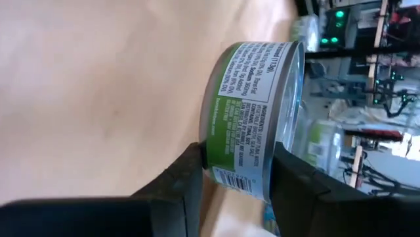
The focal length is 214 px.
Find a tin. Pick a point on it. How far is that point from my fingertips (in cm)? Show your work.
Where the fingertips would meet: at (230, 155), depth ≈ 10.9 cm
Tin: at (252, 105), depth ≈ 8.7 cm
Forward = object depth - fingertip depth = 8.7 - 10.9 = -2.2 cm
Right of the fingertips ≈ 0.7 cm
Down from the fingertips ≈ -2.4 cm
Straight-line distance = sqrt(forward^2 + right^2 + down^2) = sqrt((-2.2)^2 + 0.7^2 + (-2.4)^2) = 3.3 cm
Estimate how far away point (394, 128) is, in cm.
326.8
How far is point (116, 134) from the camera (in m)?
0.162
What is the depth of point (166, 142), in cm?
20.2
